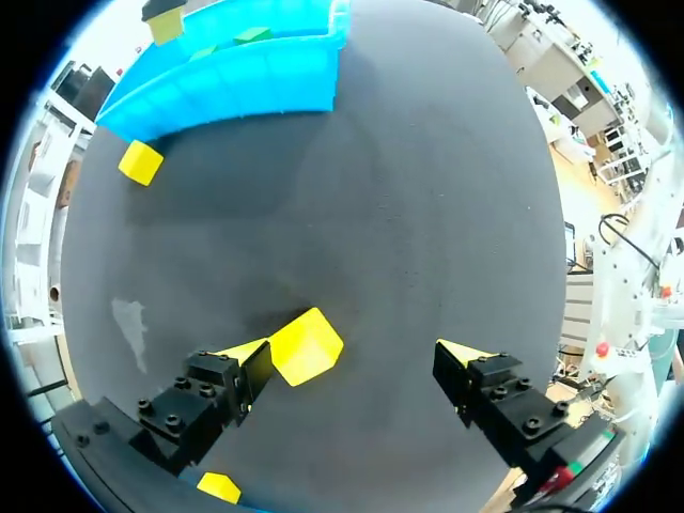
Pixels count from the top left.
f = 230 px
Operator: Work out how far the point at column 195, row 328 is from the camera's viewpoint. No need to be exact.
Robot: approximately 128mm
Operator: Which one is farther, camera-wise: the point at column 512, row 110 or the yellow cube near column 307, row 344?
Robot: the point at column 512, row 110
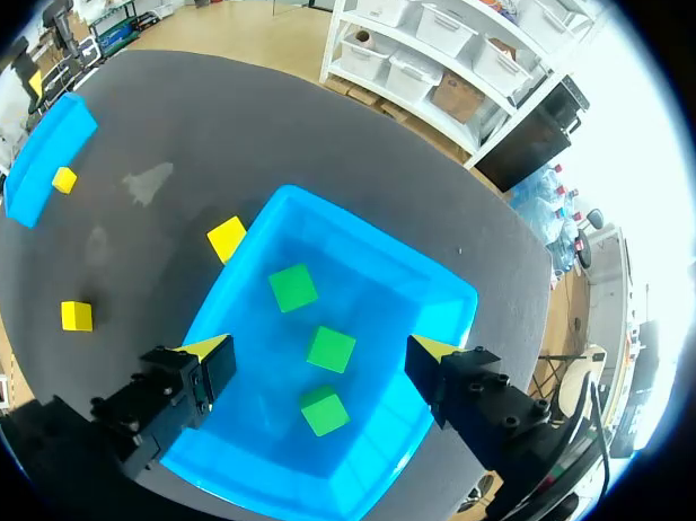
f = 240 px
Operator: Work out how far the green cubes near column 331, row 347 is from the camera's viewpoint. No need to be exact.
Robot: approximately 162mm
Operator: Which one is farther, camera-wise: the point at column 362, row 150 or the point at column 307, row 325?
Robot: the point at column 362, row 150
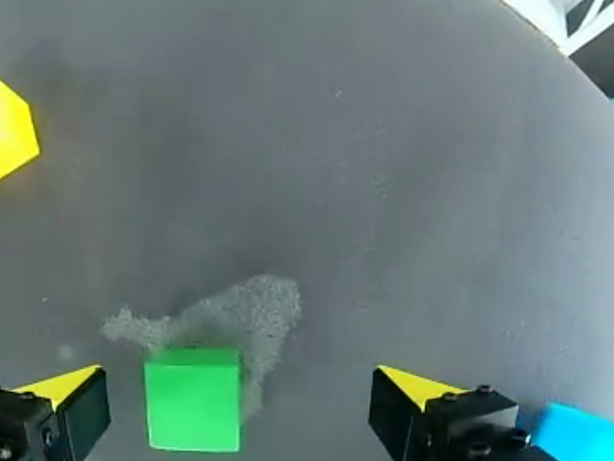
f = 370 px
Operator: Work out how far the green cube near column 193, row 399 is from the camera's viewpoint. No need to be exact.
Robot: approximately 96mm
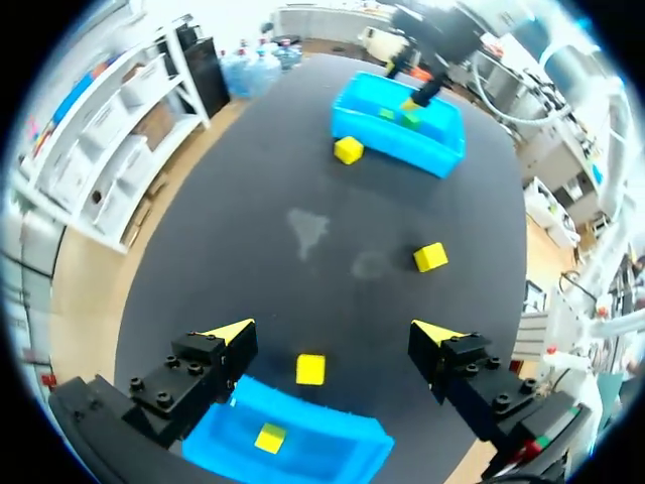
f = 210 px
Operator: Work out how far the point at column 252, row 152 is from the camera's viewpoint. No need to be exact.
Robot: approximately 330mm
